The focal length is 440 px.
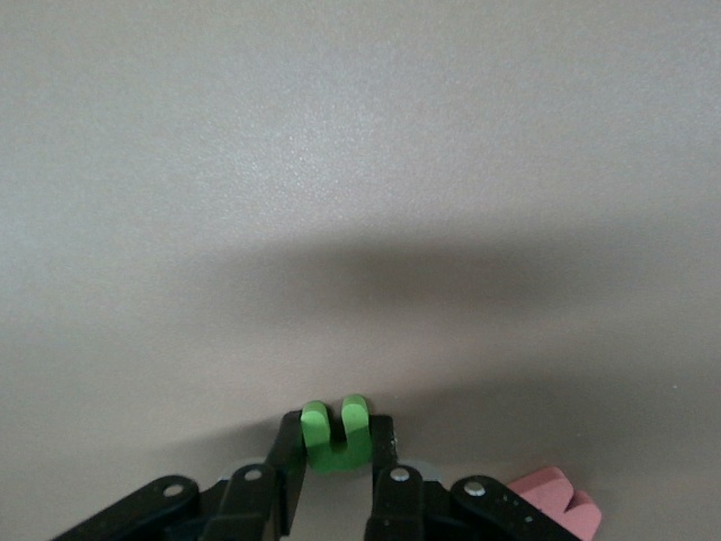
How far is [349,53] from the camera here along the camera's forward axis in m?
0.137

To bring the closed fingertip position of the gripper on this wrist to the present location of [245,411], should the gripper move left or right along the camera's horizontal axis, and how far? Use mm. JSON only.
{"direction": "left", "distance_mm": 32}

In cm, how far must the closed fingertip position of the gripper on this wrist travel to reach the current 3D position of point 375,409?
2.4

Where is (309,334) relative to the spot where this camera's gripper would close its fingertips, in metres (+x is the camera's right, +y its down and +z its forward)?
(-0.008, -0.042, -0.015)

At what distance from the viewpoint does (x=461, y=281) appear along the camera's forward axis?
0.479ft

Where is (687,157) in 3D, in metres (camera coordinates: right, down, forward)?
(0.104, -0.038, 0.138)

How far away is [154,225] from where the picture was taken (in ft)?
0.478

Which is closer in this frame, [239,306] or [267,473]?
[267,473]

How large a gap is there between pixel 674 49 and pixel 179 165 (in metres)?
0.160

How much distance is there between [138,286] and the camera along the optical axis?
14.9 cm

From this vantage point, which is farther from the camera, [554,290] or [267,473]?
[554,290]

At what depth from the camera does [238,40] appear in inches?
5.38

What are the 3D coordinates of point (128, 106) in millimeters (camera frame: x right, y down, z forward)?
(-76, -55, 140)

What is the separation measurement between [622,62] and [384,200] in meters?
0.085

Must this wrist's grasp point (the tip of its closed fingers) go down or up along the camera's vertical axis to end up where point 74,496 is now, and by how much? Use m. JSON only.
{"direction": "down", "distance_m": 0.020}

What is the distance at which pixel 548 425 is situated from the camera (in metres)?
0.152

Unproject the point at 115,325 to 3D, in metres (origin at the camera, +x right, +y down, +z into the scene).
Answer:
(-0.087, 0.017, 0.151)

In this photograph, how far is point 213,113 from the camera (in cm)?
14.0

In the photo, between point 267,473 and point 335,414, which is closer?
point 267,473

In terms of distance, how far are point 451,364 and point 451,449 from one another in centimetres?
3.1

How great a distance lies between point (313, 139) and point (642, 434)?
15.2cm

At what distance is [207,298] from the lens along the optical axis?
0.149m

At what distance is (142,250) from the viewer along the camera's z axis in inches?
5.79

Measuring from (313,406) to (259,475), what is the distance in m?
0.036

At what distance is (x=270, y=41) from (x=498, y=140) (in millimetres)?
79
